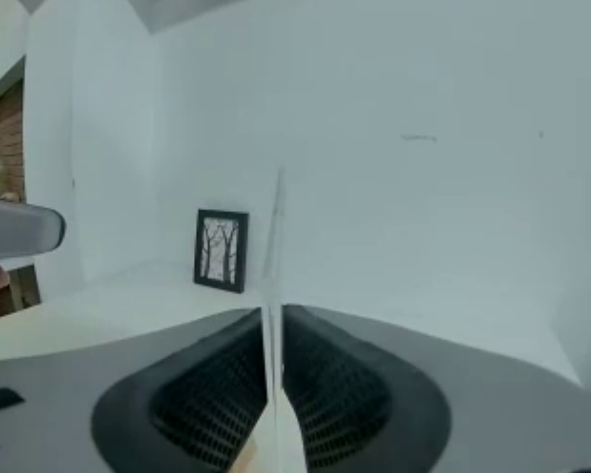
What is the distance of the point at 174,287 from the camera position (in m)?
0.57

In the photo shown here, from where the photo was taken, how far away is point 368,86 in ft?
1.27

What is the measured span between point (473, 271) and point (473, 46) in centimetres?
32.6

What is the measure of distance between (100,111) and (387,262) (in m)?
0.62

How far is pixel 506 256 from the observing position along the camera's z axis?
37.6 cm

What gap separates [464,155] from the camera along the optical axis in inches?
14.33

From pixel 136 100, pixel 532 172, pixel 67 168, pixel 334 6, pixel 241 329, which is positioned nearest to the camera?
pixel 241 329

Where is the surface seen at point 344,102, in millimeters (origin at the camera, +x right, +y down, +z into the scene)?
(78, -206, 410)

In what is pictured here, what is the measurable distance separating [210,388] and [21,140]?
1725mm

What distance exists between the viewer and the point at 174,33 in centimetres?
50.3

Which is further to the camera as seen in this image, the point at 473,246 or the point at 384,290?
the point at 384,290

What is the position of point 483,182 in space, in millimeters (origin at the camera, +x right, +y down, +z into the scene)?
(265, -65, 363)

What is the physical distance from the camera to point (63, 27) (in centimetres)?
40.5

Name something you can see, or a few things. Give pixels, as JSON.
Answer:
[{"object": "card", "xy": [271, 252]}]

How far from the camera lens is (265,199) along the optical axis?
515mm

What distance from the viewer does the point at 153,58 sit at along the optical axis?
546mm

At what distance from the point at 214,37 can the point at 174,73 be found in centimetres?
13.0

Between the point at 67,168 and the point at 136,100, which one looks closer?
the point at 67,168
